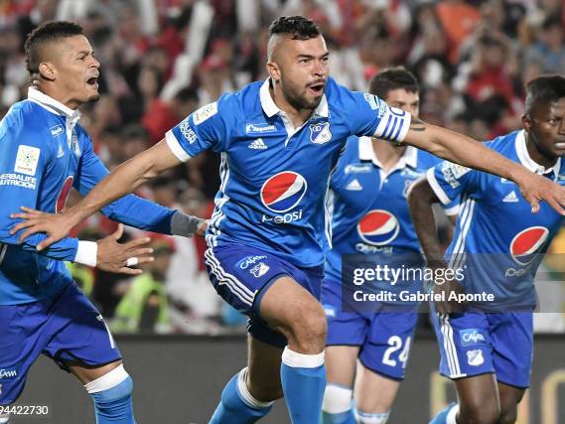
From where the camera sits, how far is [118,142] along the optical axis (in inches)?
910

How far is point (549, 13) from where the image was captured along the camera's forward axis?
85.2ft

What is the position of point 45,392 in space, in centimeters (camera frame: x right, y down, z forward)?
(-170, 130, 1619)

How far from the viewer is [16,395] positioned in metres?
11.8

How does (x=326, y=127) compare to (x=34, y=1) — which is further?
(x=34, y=1)

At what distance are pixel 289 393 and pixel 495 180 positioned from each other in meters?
2.59

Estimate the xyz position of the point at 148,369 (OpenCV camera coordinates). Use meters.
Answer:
(-0.98, 1.15, 16.41)

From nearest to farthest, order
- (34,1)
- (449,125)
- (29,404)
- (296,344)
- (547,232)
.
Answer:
(296,344), (547,232), (29,404), (449,125), (34,1)

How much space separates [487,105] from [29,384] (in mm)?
8517

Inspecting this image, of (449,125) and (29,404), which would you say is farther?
(449,125)

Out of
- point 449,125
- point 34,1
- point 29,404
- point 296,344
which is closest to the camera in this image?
point 296,344

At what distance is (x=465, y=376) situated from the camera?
517 inches

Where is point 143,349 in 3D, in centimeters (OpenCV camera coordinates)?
(-101, 100, 1641)

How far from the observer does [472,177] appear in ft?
43.8

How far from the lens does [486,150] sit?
11.6 m

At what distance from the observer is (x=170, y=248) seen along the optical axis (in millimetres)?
19111

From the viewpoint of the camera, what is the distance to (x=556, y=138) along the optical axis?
13.0 metres

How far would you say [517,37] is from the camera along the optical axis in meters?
26.3

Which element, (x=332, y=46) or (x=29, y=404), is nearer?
(x=29, y=404)

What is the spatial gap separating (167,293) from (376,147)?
4766mm

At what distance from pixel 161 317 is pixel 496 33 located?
866 cm

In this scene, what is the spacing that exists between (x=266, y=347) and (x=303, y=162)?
117 cm

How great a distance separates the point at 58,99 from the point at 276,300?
1765mm
